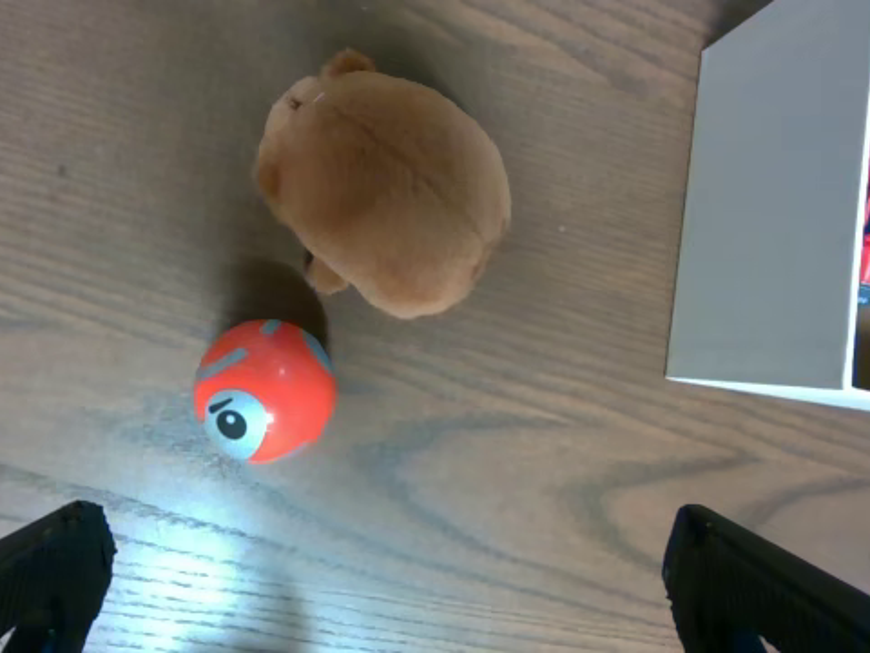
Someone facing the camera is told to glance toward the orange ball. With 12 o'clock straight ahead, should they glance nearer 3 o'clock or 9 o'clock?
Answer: 3 o'clock
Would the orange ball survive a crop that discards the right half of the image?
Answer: yes
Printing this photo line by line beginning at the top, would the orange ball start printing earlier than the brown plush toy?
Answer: no
